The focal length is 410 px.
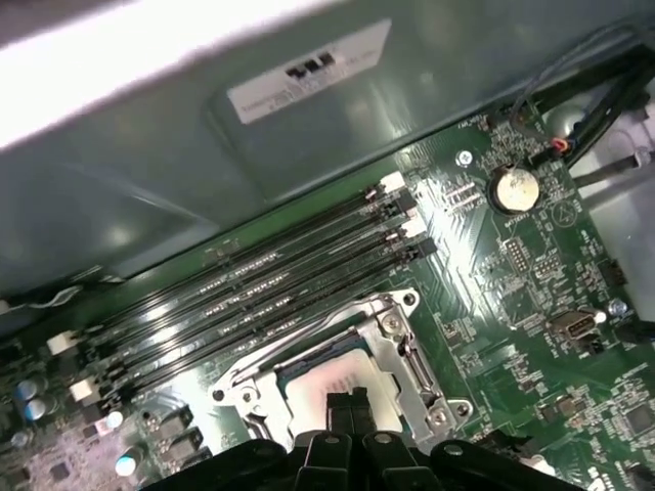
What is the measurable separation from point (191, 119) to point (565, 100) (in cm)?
21.0

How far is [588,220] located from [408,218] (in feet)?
0.30

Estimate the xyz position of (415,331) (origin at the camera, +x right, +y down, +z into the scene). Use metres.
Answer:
(0.040, 0.037, 0.183)

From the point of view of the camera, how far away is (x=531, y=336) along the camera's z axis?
187 millimetres

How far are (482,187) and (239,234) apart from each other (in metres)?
0.11

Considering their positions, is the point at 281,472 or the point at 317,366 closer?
the point at 281,472

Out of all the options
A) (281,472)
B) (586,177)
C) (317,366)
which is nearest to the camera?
(281,472)

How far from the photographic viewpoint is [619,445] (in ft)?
0.61

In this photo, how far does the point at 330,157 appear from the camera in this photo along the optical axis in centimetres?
14.5

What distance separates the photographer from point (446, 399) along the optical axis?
0.18m

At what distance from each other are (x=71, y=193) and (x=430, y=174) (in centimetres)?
14.7

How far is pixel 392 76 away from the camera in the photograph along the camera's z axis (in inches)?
3.69

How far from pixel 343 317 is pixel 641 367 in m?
0.14

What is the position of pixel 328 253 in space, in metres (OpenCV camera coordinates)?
(0.001, 0.001, 0.180)

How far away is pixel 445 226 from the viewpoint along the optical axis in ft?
0.61

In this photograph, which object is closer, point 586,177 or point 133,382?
point 133,382

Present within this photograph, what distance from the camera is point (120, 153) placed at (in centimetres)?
7.1

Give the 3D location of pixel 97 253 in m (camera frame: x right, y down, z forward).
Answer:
(-0.073, 0.001, 0.129)

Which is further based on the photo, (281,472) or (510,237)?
(510,237)

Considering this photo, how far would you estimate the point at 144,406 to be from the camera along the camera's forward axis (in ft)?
0.57

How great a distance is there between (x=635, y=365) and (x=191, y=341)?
20.5 centimetres

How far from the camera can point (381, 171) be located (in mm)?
184

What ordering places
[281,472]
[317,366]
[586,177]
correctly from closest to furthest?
[281,472] < [317,366] < [586,177]
